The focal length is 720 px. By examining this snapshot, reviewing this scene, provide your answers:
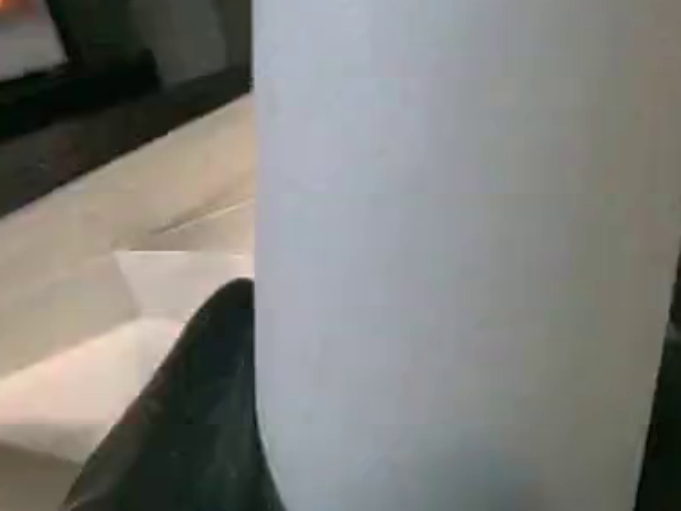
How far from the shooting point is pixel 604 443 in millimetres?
63

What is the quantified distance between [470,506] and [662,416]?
2.4 cm

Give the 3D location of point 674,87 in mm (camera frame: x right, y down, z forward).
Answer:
(25, -13, 52)

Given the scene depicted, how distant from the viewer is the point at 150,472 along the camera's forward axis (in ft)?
0.205

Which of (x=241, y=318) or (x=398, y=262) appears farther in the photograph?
(x=241, y=318)

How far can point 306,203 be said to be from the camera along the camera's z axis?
0.193 feet

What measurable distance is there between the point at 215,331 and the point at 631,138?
48 millimetres

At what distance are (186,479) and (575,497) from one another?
0.114 ft

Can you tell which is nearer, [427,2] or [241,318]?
[427,2]

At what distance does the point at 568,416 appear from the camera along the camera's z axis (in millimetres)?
60

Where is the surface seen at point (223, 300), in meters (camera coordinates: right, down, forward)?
(-0.014, 0.005, 0.084)

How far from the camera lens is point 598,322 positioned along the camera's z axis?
57mm

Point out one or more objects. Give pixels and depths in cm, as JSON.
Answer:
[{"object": "leg", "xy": [497, 233], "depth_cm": 5.3}]

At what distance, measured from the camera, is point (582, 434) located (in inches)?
2.41

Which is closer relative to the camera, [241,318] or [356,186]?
[356,186]

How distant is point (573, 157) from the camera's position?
5.1 cm

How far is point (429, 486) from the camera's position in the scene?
6.2 centimetres
